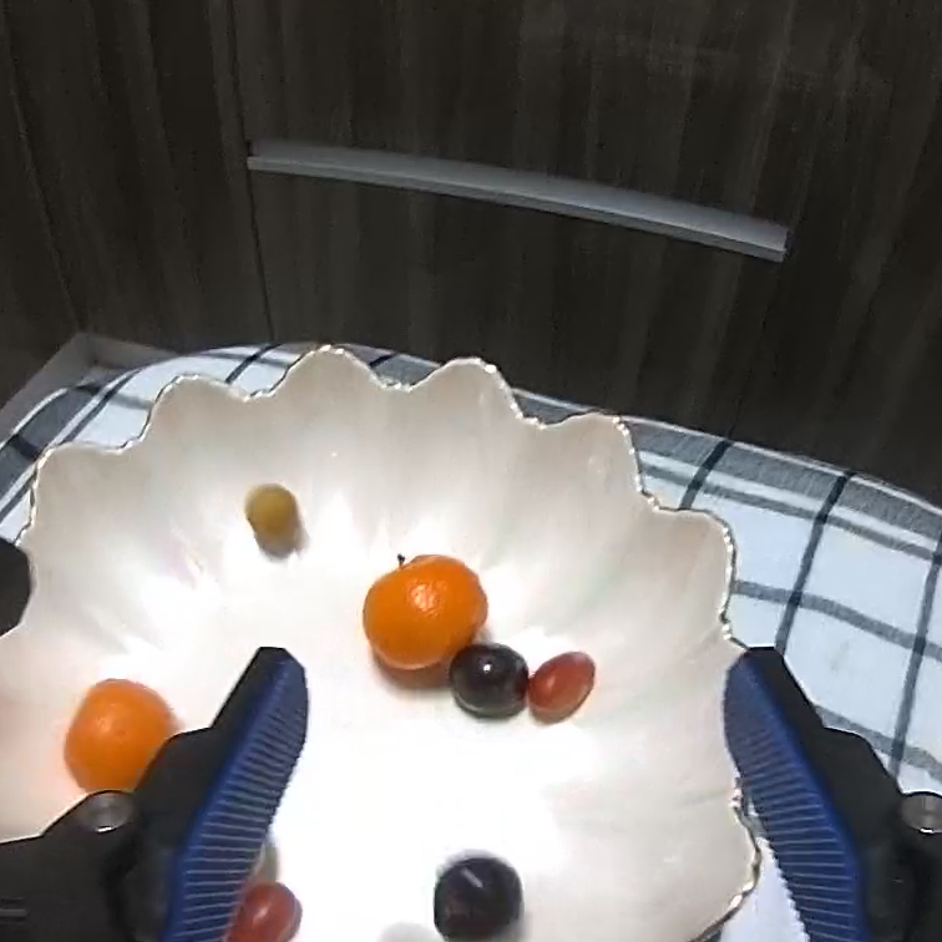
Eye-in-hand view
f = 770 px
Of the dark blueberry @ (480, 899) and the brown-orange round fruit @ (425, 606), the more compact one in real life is the dark blueberry.
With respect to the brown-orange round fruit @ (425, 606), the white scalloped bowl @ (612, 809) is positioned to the right in the frame.
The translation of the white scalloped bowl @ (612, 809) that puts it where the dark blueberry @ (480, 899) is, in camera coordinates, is 1.7 inches to the left, 0.4 inches down and 1.6 inches back.
